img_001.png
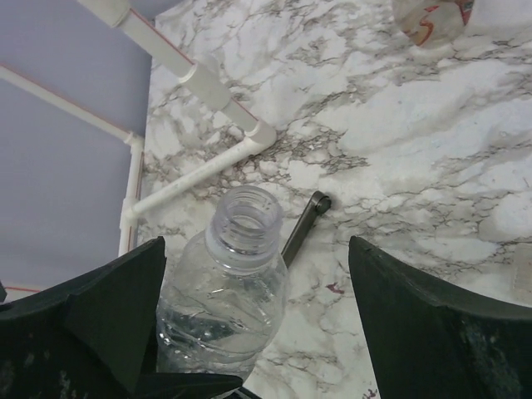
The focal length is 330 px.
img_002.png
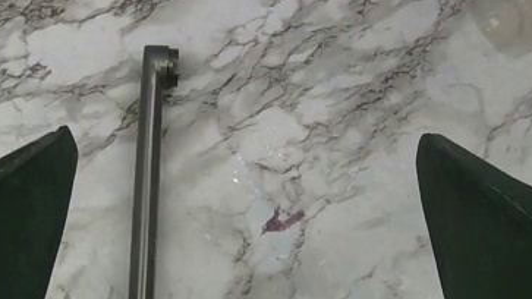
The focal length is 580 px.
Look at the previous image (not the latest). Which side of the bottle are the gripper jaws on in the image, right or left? left
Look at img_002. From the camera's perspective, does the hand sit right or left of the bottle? left
